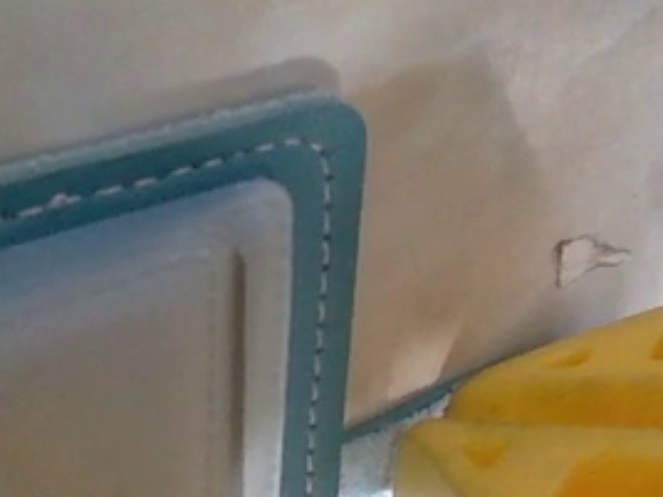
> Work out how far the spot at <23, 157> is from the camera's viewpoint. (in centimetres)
6.7 cm
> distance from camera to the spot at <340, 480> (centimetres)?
10.9 cm
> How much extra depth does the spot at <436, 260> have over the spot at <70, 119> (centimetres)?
3.6 cm
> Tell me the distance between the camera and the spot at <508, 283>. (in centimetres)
11.6 cm
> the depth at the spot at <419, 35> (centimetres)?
8.8 cm
